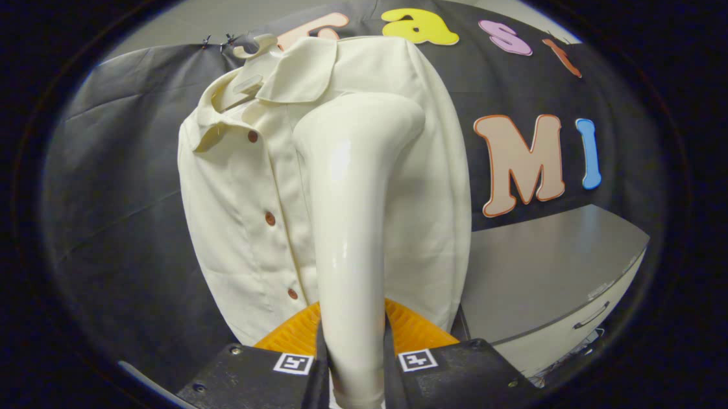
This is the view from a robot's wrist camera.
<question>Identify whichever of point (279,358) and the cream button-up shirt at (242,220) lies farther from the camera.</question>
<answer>the cream button-up shirt at (242,220)</answer>
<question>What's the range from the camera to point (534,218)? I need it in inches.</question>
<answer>19.0in</answer>
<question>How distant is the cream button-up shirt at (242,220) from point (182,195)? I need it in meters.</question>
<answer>0.156m</answer>
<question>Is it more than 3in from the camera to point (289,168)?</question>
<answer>yes</answer>
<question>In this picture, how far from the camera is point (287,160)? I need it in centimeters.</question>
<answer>19.4cm</answer>
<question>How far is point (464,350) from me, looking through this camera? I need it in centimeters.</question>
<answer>5.9cm</answer>
